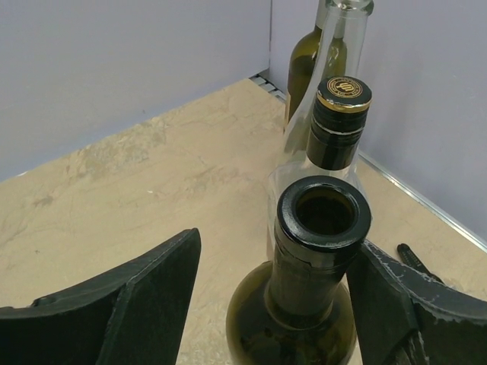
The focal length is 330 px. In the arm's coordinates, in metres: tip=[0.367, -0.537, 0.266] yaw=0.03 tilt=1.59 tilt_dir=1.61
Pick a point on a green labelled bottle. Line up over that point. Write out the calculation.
Green labelled bottle: pixel (307, 47)
Going straight down, the gripper lands at: (269, 272)
Error right in the picture ≈ 0.028 m
Error up in the picture ≈ 0.259 m
Picture right, in the arm's axes = (cos(yaw), sin(yaw)) = (cos(0.03), sin(0.03)) = (1.000, 0.030)
Picture up, in the arm's axes = (-sin(yaw), cos(yaw)) = (-0.030, 1.000)
Move = error right * picture right + error up * picture up = 0.028 * (1.000, 0.030) + 0.259 * (-0.030, 1.000) = (0.020, 0.260) m
Target = tip + move = (0.367, -0.537) + (0.020, 0.260) = (0.387, -0.277) m
Length of the move = sqrt(0.020^2 + 0.260^2) = 0.261 m
Lined up to begin with (within 0.02 m)? 0.261 >= 0.02, so no
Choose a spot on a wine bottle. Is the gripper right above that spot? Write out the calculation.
Wine bottle: pixel (289, 319)
Going straight down, the gripper lands at: (269, 272)
Error right in the picture ≈ 0.009 m
Error up in the picture ≈ -0.027 m
Picture right, in the arm's axes = (cos(yaw), sin(yaw)) = (cos(0.03), sin(0.03)) = (1.000, 0.030)
Picture up, in the arm's axes = (-sin(yaw), cos(yaw)) = (-0.030, 1.000)
Move = error right * picture right + error up * picture up = 0.009 * (1.000, 0.030) + (-0.027) * (-0.030, 1.000) = (0.010, -0.027) m
Target = tip + move = (0.367, -0.537) + (0.010, -0.027) = (0.377, -0.564) m
Length of the move = sqrt(0.010^2 + (-0.027)^2) = 0.029 m
Lined up (within 0.02 m)? 0.029 >= 0.02, so no
